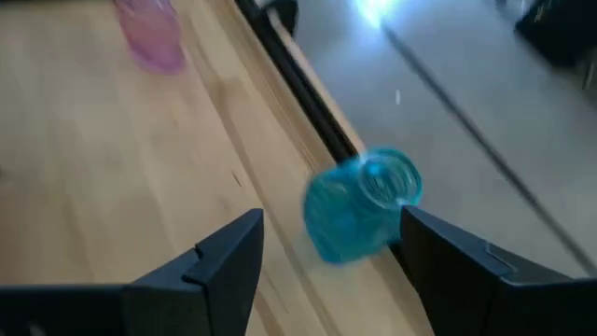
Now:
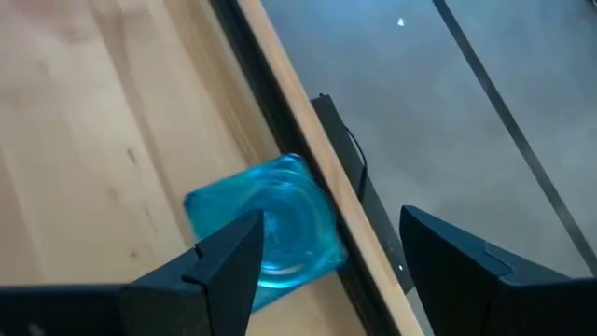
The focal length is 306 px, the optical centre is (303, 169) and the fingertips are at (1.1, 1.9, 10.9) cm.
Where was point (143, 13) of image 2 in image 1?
[235, 80]
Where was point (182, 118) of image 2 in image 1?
[269, 149]
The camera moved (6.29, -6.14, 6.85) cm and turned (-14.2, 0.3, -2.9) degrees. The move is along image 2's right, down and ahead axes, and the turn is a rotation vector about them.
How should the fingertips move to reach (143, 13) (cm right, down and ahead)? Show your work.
Match in image 1: (235, 80)
Lens distortion: small
With the camera's turn undone = (235, 80) rotated by (14.2, -0.3, 2.9) degrees = (233, -15)
Shift in x = 233 - 143 = 90 px
Pixels from centre = 233 - 303 = -70 px
Depth = (focal length × move right - pixels from centre × move ahead) / shift = (306 × 6.29 - (-70) × 6.85) / 90 = (1924.74 - (-479.5)) / 90 = 2404.24 / 90 = 26.7 cm
Right of the camera ≈ -14.2 cm
Down from the camera ≈ -13.8 cm
Offset = (right, down, depth) - fingertips = (-14.2, -13.8, 26.7) - (1.1, 1.9, 10.9) = (-15.3, -15.7, 15.8) cm
If I closed now, would that point be between the fingertips? no
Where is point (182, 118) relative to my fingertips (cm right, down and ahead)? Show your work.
Match in image 1: (269, 149)
Lens distortion: small
With the camera's turn undone = (269, 149) rotated by (14.2, -0.3, 2.9) degrees = (269, 68)
Shift in x = 269 - 182 = 87 px
Pixels from centre = 269 - 303 = -34 px
Depth = (focal length × move right - pixels from centre × move ahead) / shift = (306 × 6.29 - (-34) × 6.85) / 87 = (1924.74 - (-232.9)) / 87 = 2157.64 / 87 = 24.8 cm
Right of the camera ≈ -9.9 cm
Down from the camera ≈ -4.2 cm
Offset = (right, down, depth) - fingertips = (-9.9, -4.2, 24.8) - (1.1, 1.9, 10.9) = (-11.0, -6.1, 13.9) cm
If I closed now, would that point be between the fingertips? no
